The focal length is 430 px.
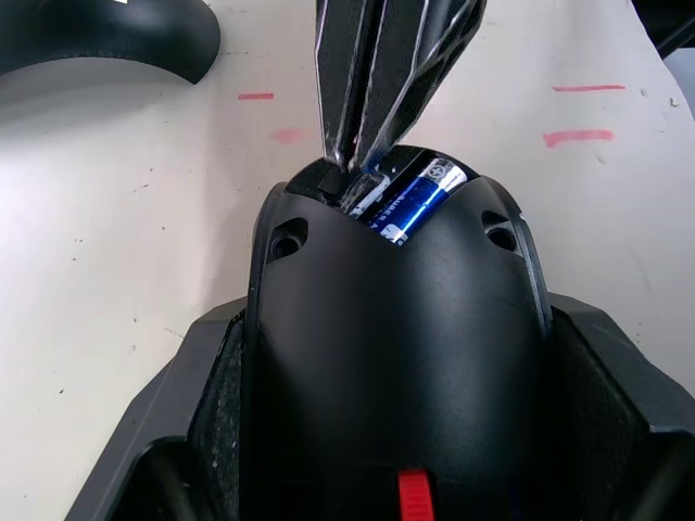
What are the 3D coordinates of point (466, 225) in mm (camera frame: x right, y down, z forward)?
(23, -7, 85)

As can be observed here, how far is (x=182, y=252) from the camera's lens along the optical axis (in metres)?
0.12

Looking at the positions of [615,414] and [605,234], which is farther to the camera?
[605,234]

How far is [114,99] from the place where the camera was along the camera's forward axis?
14.2 cm

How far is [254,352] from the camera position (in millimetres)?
76

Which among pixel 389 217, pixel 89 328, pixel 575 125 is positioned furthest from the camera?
pixel 575 125

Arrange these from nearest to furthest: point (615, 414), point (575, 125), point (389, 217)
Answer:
1. point (615, 414)
2. point (389, 217)
3. point (575, 125)

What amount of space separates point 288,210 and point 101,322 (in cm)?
6.0

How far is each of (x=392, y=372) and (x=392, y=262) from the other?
20mm

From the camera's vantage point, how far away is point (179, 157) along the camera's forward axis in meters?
0.13

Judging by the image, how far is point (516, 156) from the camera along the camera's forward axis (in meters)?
0.13

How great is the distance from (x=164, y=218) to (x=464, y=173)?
0.08 m

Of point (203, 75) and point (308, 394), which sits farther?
point (203, 75)

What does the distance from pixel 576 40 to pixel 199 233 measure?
0.14 m

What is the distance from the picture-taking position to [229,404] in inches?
2.74

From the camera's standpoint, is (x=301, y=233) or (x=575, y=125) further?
(x=575, y=125)

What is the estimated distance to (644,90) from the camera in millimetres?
137

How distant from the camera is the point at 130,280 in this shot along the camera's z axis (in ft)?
0.37

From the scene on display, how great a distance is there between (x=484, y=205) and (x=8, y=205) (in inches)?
5.26

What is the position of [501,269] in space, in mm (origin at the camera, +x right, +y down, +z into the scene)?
(29, 2, 82)

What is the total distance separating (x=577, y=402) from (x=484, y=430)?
17 millimetres

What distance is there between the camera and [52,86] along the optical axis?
5.74 inches

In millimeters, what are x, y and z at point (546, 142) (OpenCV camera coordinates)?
(60, -35, 129)
